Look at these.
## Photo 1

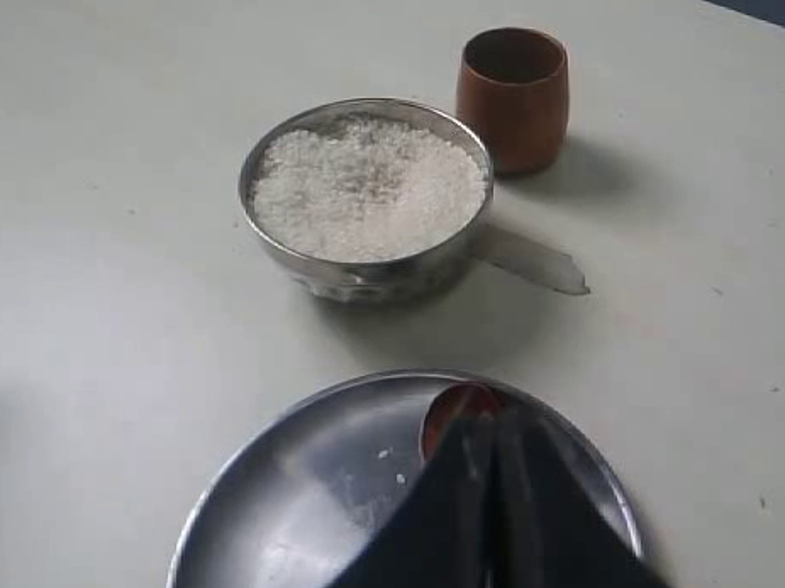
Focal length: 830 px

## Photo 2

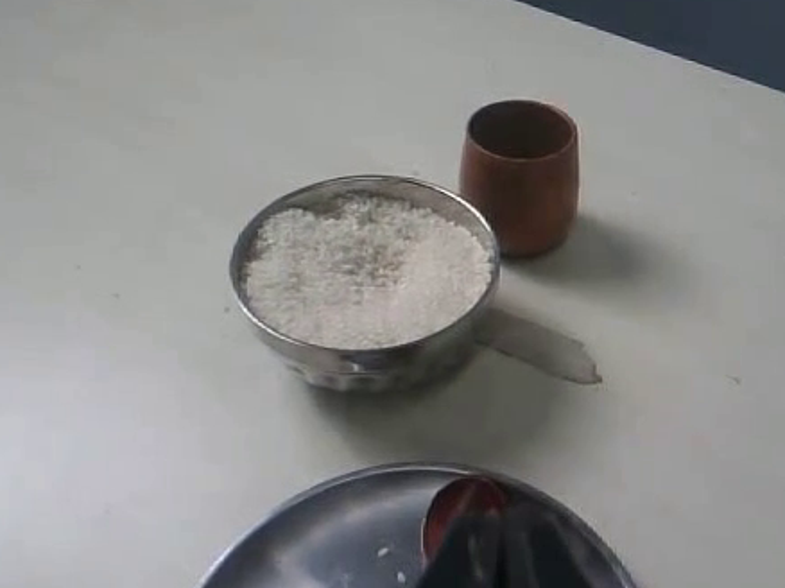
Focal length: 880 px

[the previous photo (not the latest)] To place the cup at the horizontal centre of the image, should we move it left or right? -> left
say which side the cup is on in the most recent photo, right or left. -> right
